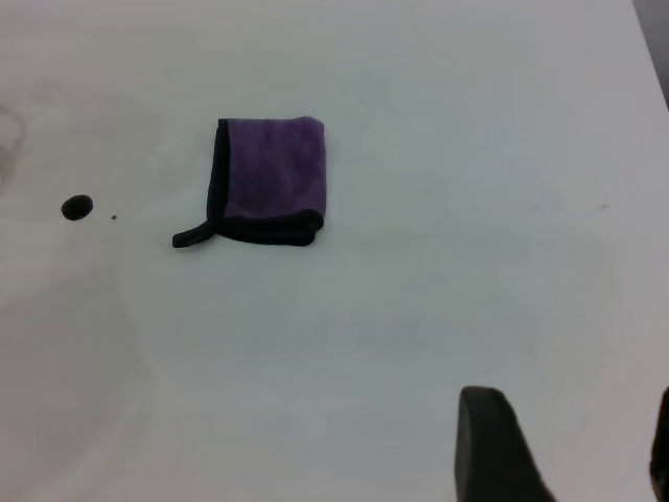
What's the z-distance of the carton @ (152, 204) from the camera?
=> carton not visible
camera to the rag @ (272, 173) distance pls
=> roughly 57.4 centimetres
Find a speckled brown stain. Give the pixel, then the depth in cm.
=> not visible
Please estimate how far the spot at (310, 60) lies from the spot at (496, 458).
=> roughly 61.8 centimetres
